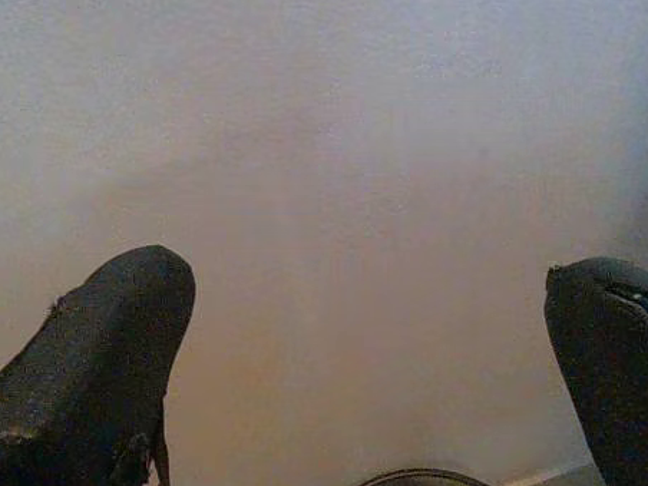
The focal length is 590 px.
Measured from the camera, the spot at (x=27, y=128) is 9.1 inches away.
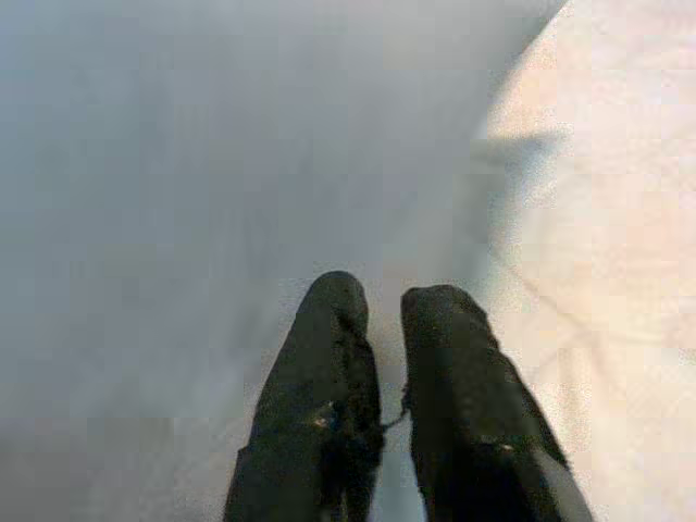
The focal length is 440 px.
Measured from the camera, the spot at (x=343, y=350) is 2.7 inches away.
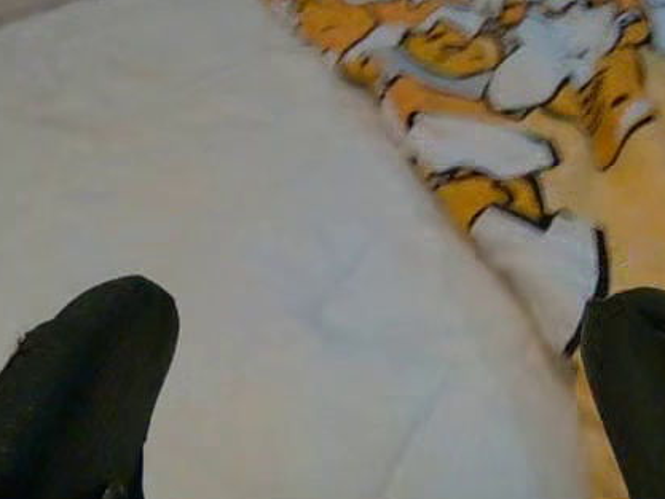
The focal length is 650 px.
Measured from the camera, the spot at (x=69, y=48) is 35.2 inches away.
